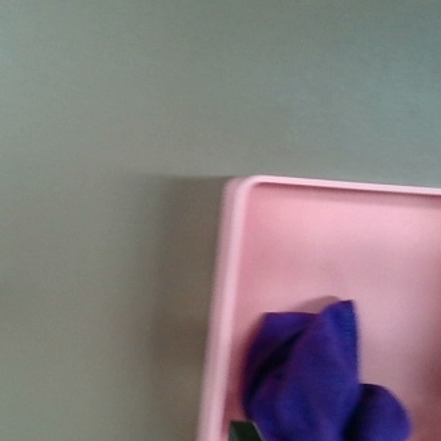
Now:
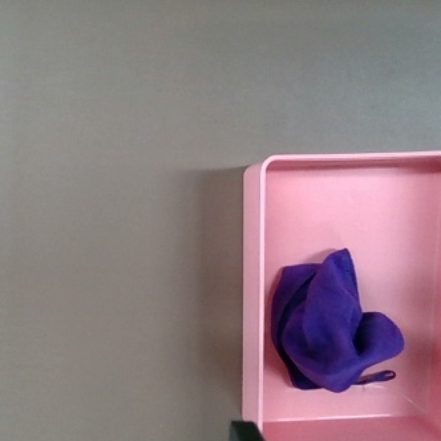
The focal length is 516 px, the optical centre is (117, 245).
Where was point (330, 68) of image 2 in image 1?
[359, 54]
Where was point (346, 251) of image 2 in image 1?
[349, 304]
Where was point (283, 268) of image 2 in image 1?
[266, 315]
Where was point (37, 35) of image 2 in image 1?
out of view
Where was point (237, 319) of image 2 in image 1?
[198, 370]
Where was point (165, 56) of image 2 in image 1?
[135, 17]
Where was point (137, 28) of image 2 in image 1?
out of view
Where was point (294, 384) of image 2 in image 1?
out of view
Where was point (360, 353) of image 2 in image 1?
out of view
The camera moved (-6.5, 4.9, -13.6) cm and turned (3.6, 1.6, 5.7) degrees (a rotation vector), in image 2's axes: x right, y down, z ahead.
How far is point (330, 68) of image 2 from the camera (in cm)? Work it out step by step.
In image 1: (359, 54)
Lens distortion: small
Corrected for the turn = (359, 54) rotated by (-3.6, -1.6, -5.7) degrees = (319, 71)
Shift in x = 319 - 330 = -11 px
Pixels from centre = 319 - 117 = 202 px
Depth = (focal length × move right - pixels from centre × move ahead) / shift = (516 × (-6.5) - 202 × (-13.6)) / (-11) = (-3354 - (-2747.2)) / (-11) = -606.8 / (-11) = 55.2 cm
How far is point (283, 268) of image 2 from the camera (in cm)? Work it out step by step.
In image 1: (266, 315)
Lens distortion: small
Corrected for the turn = (266, 315) rotated by (-3.6, -1.6, -5.7) degrees = (260, 333)
Shift in y = 333 - 268 = 65 px
Pixels from centre = 333 - 245 = 88 px
Depth = (focal length × move down - pixels from centre × move ahead) / shift = (516 × 4.9 - 88 × (-13.6)) / 65 = (2528.4 - (-1196.8)) / 65 = 3725.2 / 65 = 57.3 cm
